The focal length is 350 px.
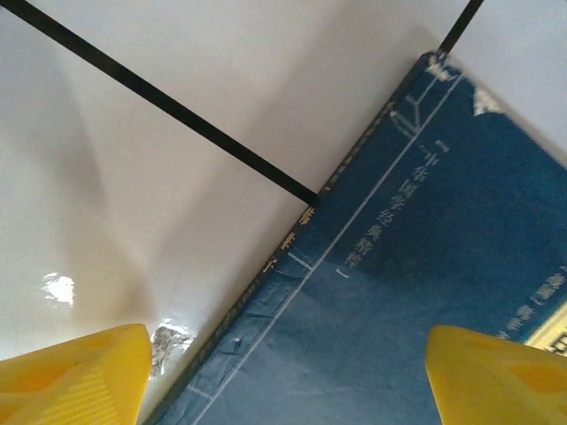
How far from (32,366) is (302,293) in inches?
2.62

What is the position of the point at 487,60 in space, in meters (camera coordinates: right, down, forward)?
(0.064, -0.048, 0.107)

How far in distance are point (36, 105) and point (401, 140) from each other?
9.3 cm

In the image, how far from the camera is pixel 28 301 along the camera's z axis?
0.306 ft

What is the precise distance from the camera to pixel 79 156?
88 mm

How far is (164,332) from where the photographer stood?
4.11 inches

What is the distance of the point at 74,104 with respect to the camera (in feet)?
0.278

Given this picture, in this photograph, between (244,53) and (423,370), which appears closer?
(244,53)

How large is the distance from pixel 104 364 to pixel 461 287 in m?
0.100

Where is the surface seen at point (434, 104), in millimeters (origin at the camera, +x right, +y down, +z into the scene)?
(43, -31, 97)

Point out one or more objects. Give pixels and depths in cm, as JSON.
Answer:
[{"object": "black tile joint", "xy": [177, 115], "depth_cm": 9.1}]

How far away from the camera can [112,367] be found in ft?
0.243

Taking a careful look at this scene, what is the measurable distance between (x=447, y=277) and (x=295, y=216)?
5.1 cm

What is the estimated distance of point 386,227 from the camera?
10.2 centimetres

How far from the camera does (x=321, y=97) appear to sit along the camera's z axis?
0.322 feet

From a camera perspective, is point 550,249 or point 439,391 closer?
point 439,391

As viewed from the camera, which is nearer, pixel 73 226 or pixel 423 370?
pixel 73 226

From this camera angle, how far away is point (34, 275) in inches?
3.62
